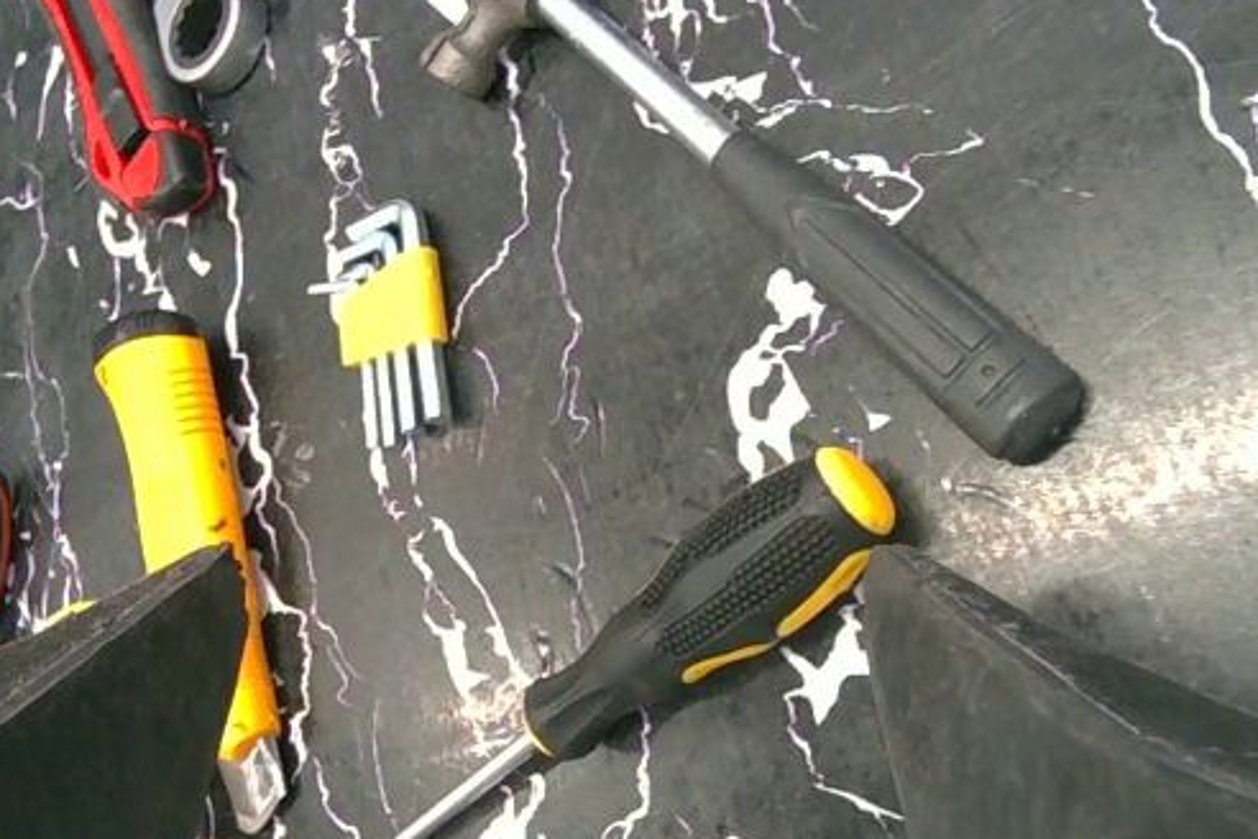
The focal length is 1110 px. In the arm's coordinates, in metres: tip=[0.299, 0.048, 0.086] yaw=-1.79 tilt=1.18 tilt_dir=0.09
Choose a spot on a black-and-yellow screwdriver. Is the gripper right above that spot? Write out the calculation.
Black-and-yellow screwdriver: pixel (776, 551)
Going straight down, the gripper lands at: (727, 586)
Gap right in the image ≈ 0.009 m
Gap up in the image ≈ 0.005 m
Image right, in the arm's axes = (cos(yaw), sin(yaw)) = (cos(-1.79), sin(-1.79)) = (-0.217, -0.976)
Image up, in the arm's axes = (-sin(yaw), cos(yaw)) = (0.976, -0.217)
Move = gap right × image right + gap up × image up = 0.009 × (-0.217, -0.976) + 0.005 × (0.976, -0.217) = (0.003, -0.010) m
Target = tip + move = (0.299, 0.048) + (0.003, -0.010) = (0.302, 0.038) m
Distance to move = √(0.003² + (-0.010)²) = 0.010 m
Lined up (within 0.02 m)? 0.010 < 0.02, so yes
